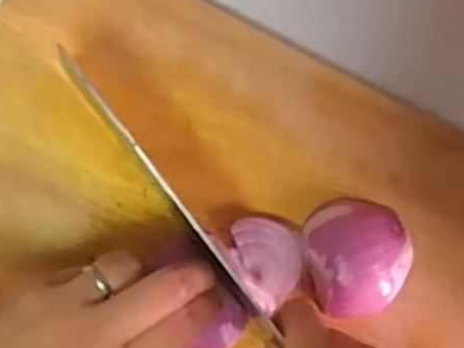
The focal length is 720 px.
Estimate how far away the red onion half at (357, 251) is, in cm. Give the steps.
Edges: (356, 198), (356, 318)
Real span ≈ 7.1 cm
Apparent span = 318 − 198 = 120 px
Depth = focal length × real span ÷ apparent span = 720 × 7.1 ÷ 120 = 42.6 cm
